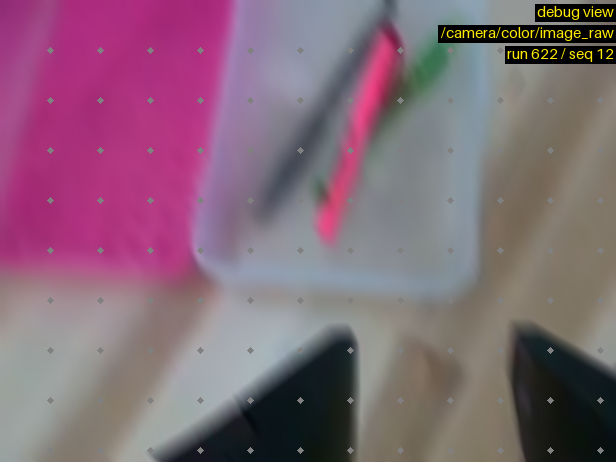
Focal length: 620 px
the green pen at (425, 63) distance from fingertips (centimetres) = 26
